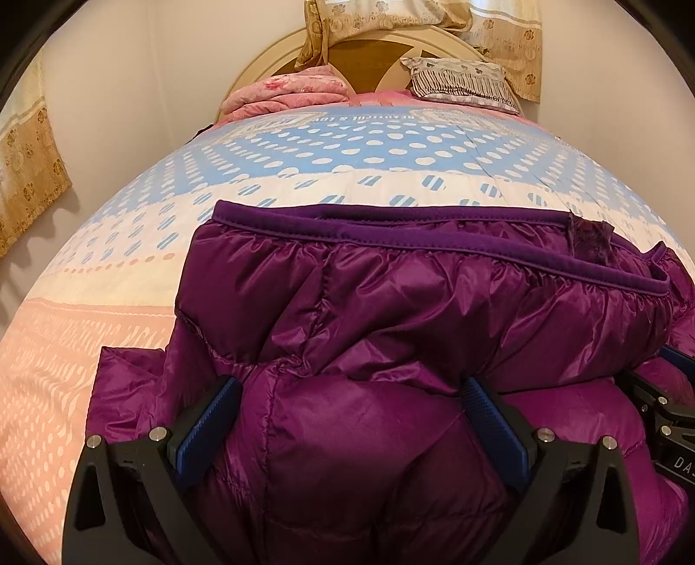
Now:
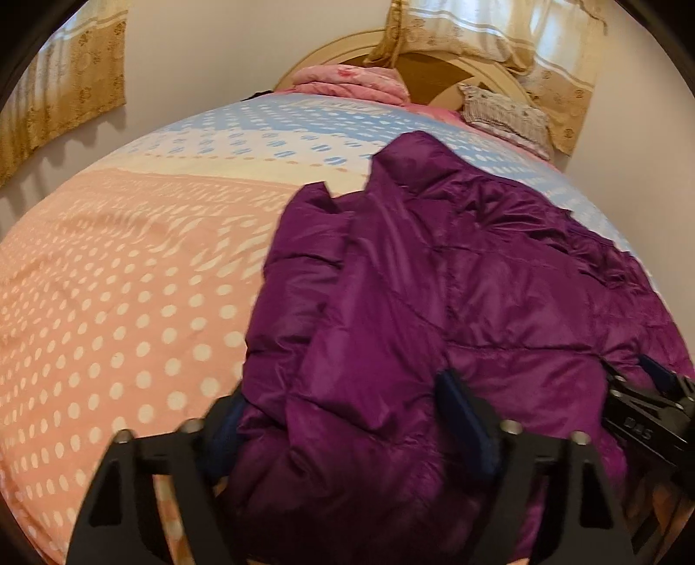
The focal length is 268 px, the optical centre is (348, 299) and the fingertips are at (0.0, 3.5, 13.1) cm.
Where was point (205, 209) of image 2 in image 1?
[84, 373]
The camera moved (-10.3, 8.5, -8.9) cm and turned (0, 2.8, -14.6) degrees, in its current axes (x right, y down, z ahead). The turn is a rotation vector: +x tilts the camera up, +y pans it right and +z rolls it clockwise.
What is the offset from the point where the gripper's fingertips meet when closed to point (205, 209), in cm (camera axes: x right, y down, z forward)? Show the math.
Match in image 1: (84, 373)
Lens distortion: too large to triangulate
Depth ≈ 21.2 cm
Right of the camera ≈ -13.2 cm
Down from the camera ≈ -8.3 cm
Offset = (right, down, depth) − fingertips = (-13.2, -8.3, 21.2) − (0.0, 3.5, 13.1) = (-13.2, -11.8, 8.1) cm
Between the fingers? no
